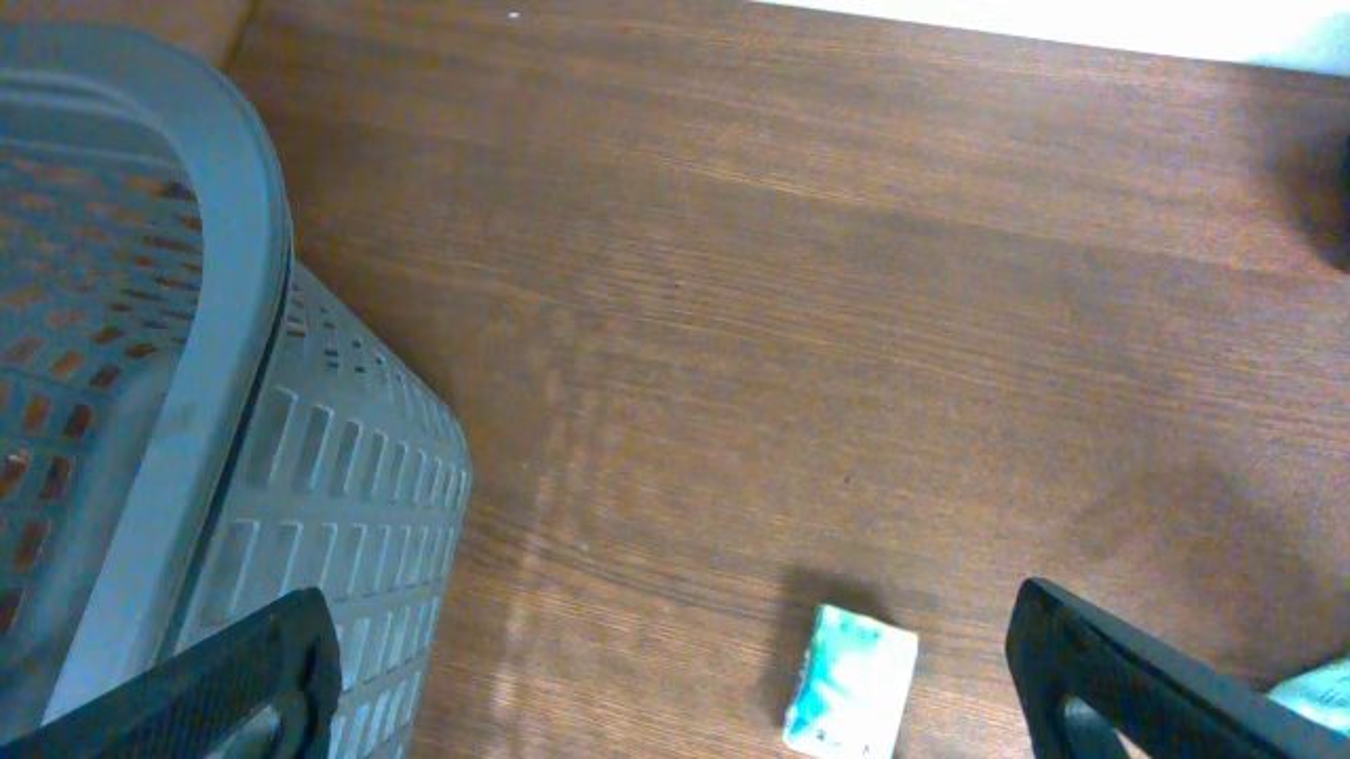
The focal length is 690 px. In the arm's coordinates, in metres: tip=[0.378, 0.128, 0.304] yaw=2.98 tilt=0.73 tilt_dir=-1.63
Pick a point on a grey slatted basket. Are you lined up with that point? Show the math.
Grey slatted basket: at (237, 454)
Going straight down, the gripper lands at: (720, 585)
Error right in the image ≈ -0.103 m
Error up in the image ≈ 0.032 m
Image right, in the arm's axes = (cos(yaw), sin(yaw)) = (cos(2.98), sin(2.98)) = (-0.987, 0.161)
Image up, in the arm's axes = (-sin(yaw), cos(yaw)) = (-0.161, -0.987)
Move = error right × image right + error up × image up = -0.103 × (-0.987, 0.161) + 0.032 × (-0.161, -0.987) = (0.097, -0.048) m
Goal = tip + move = (0.378, 0.128) + (0.097, -0.048) = (0.475, 0.080) m
Length of the move = √(0.097² + (-0.048)²) = 0.108 m
Lined up (within 0.02 m)? 0.108 ≥ 0.02, so no
